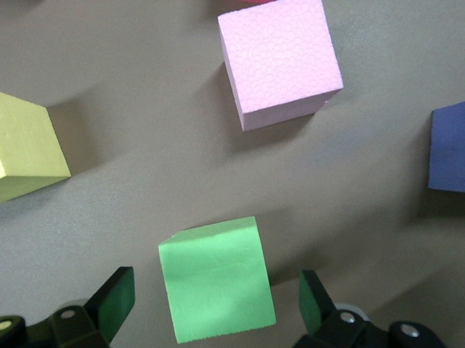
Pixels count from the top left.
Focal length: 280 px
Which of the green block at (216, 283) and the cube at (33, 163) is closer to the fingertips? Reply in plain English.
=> The green block is closer.
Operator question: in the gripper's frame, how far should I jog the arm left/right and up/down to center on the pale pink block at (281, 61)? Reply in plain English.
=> The gripper should go 3.7 cm right and 12.8 cm up.
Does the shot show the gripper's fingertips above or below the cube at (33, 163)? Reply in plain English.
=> In the shot, the gripper's fingertips are below the cube at (33, 163).
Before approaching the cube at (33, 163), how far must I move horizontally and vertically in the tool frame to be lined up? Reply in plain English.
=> In the gripper frame, pointing the fingers straight at the cube at (33, 163) calls for a shift of 12.7 cm left and 6.9 cm up.
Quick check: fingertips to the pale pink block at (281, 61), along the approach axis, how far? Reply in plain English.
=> 0.8 cm or so.
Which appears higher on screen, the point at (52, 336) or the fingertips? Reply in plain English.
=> In the image, the fingertips appear higher than the point at (52, 336).
